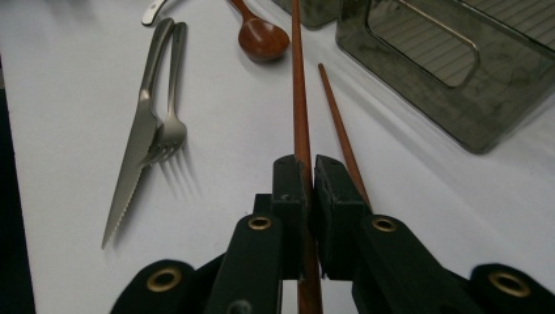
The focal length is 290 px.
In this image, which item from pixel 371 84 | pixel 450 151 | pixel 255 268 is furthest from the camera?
pixel 371 84

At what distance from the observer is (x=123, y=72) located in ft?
0.836

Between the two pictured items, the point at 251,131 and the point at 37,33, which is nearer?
the point at 251,131

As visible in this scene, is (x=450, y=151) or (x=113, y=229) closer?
(x=113, y=229)

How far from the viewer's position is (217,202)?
176mm

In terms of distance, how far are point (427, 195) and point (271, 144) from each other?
104 mm

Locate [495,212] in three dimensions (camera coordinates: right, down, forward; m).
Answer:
(0.127, 0.032, 0.164)

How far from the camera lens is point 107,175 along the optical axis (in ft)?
0.634

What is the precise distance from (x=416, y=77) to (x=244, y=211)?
14.4 cm

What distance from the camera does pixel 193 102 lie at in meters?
0.226

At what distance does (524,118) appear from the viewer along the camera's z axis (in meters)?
0.158

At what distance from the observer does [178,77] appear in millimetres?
244

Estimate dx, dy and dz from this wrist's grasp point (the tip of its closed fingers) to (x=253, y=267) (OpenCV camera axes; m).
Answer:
(-0.013, 0.015, -0.058)

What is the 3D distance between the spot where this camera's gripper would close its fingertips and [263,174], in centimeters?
7.5

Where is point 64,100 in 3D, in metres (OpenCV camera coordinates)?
(-0.181, -0.049, 0.240)

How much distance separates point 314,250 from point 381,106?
6.20 inches

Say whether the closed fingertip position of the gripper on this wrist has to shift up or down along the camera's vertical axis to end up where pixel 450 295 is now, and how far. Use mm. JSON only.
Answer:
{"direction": "down", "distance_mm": 17}

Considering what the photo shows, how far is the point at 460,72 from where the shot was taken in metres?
0.221

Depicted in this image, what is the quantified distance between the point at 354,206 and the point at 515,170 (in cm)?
16.9

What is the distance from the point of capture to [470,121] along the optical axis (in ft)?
0.573

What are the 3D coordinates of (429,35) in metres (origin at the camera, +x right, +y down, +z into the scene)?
(0.134, -0.106, 0.247)

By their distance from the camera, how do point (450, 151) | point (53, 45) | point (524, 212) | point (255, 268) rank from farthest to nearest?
1. point (53, 45)
2. point (450, 151)
3. point (524, 212)
4. point (255, 268)

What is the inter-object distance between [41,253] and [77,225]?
0.022 meters

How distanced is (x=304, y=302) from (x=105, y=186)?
0.545 feet

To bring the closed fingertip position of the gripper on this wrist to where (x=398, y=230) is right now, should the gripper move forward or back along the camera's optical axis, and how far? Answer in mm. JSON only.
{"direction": "back", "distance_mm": 47}

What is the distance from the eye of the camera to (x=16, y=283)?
16.3 cm

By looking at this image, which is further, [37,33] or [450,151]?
[37,33]
